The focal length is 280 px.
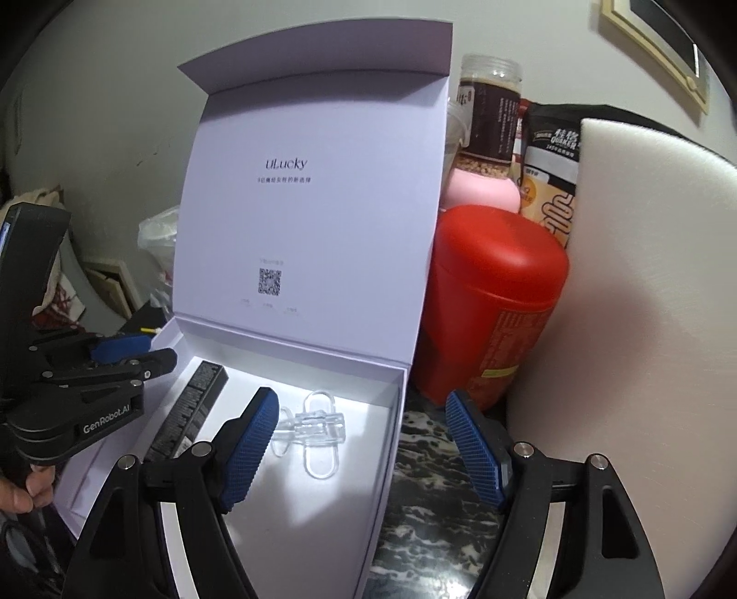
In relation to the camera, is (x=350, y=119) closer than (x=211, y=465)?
No

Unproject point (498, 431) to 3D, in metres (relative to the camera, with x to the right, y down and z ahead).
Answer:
(0.047, 0.040, 0.084)

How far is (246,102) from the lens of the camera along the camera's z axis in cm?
17.9

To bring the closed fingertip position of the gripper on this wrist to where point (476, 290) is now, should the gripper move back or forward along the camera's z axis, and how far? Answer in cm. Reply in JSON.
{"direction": "forward", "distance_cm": 2.4}

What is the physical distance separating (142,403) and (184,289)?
0.145m

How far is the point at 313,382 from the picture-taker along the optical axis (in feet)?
0.757

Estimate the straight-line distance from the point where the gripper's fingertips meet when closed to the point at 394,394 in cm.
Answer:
9.2

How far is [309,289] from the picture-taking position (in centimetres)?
19.6

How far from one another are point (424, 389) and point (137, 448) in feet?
0.878

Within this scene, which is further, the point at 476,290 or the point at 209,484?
the point at 476,290

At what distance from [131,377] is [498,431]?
17.7 centimetres

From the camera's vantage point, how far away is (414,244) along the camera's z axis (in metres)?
0.177

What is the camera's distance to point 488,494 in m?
0.065

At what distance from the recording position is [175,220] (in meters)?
0.216

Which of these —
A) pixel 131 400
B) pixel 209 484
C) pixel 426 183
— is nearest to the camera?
pixel 209 484

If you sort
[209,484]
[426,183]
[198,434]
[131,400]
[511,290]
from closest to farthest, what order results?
1. [209,484]
2. [131,400]
3. [511,290]
4. [426,183]
5. [198,434]

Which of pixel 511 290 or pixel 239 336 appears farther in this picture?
pixel 239 336

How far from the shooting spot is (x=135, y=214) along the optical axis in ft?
1.574

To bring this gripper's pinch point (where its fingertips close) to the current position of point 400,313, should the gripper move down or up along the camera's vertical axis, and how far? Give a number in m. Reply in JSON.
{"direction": "up", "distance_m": 0.037}

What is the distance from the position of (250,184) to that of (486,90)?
0.210 meters

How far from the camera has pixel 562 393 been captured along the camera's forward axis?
0.140m

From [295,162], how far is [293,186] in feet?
0.063

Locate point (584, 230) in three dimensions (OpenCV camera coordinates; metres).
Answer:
(0.134, -0.051, 0.128)

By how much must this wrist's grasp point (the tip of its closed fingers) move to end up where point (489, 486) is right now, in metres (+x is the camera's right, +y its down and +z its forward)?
(0.036, 0.014, -0.064)

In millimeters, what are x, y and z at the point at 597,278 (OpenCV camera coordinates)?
(128, -20, 116)

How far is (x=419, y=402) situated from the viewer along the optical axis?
23.8cm

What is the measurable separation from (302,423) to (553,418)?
186mm
